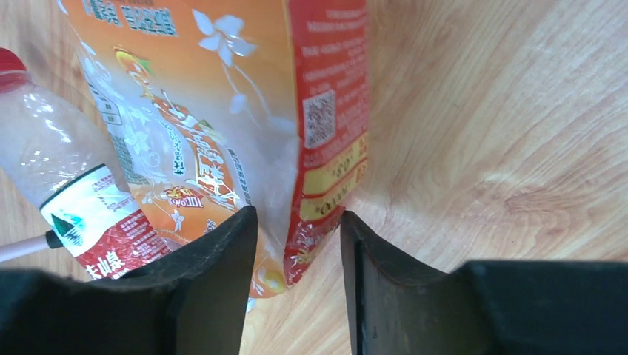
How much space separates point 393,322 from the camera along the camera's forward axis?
5.3 centimetres

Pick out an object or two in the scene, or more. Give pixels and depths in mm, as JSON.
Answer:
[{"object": "red-labelled bottle", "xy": [75, 200], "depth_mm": 197}, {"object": "orange pouch", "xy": [207, 111], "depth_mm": 112}]

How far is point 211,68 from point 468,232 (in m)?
0.128

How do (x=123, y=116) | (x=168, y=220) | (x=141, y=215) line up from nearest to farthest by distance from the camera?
(x=123, y=116)
(x=168, y=220)
(x=141, y=215)

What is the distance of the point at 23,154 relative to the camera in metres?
0.200

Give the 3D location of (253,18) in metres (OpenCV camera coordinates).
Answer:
(-0.015, -0.041, 0.082)

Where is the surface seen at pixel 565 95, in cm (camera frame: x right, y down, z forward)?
(9.0, -2.8, 11.1)

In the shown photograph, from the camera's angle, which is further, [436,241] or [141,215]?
[141,215]

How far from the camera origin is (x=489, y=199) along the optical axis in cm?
13.6

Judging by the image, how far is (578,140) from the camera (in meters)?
0.114

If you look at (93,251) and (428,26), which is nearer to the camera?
(428,26)

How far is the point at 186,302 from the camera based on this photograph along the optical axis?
6.9 cm

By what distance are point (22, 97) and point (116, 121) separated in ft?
0.389

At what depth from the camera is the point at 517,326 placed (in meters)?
0.030

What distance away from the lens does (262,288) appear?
15.3cm

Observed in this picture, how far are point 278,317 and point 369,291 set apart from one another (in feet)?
0.574

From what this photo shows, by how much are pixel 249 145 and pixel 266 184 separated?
0.053 feet

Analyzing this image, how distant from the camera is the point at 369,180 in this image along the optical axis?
0.156 metres
